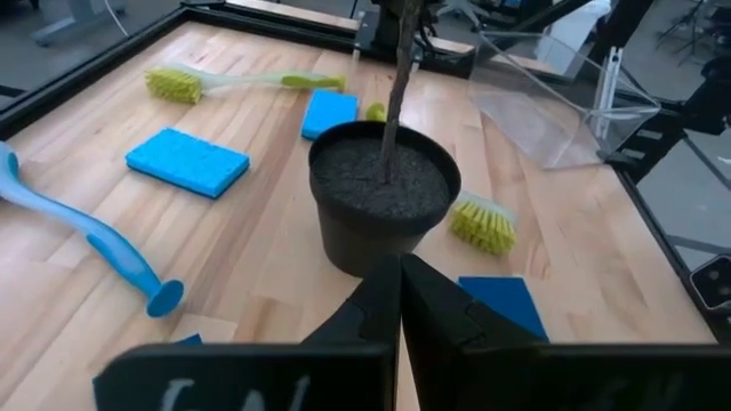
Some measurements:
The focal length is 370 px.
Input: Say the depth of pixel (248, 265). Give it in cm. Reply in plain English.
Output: The z-distance from the camera to pixel (248, 265) is 31.8 cm.
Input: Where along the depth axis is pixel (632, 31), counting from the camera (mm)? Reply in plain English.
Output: The depth of pixel (632, 31) is 589 mm.
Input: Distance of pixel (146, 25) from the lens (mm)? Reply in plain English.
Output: Along the camera's viewing axis, pixel (146, 25) is 580 mm out.
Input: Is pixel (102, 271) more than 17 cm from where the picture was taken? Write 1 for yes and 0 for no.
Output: 1
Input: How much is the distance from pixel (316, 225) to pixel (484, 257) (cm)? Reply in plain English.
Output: Taking depth into account, pixel (316, 225) and pixel (484, 257) are 17.0 cm apart.
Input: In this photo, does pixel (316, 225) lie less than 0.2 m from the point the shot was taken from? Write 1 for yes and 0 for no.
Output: 0
